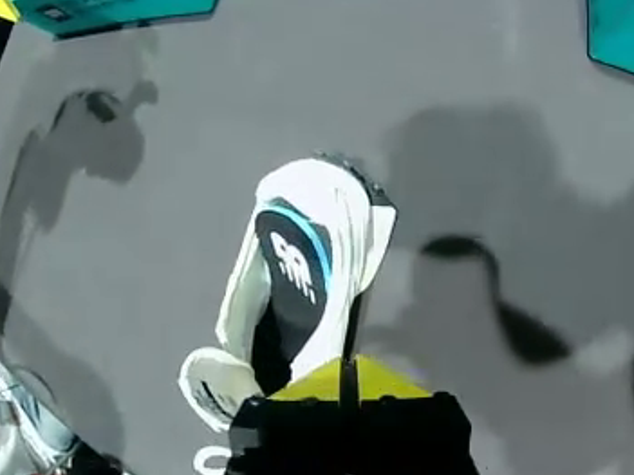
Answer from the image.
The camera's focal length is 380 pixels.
Query: For this image, is the camera closer to the spot at (550,273) or not, when compared with the spot at (150,112)? (yes/no)
Result: yes
Query: Can you tell how far the spot at (555,141) is from the camera (millimetres)?
Result: Roughly 268 mm from the viewpoint.
Query: I want to know how far the spot at (409,212) is from the spot at (398,298). (in millimetres)
Result: That's roughly 73 mm.
Query: Compute the depth of the spot at (577,275) in camera coordinates. (in millimetres)
Result: Estimated at 265 mm.
Query: How far off is the spot at (398,298) from whoever took this picture (millimetres)?
Result: It's about 313 mm away.
Query: From where this photo was taken, how far away is the spot at (409,212) (millimetres)?
Result: About 309 mm.
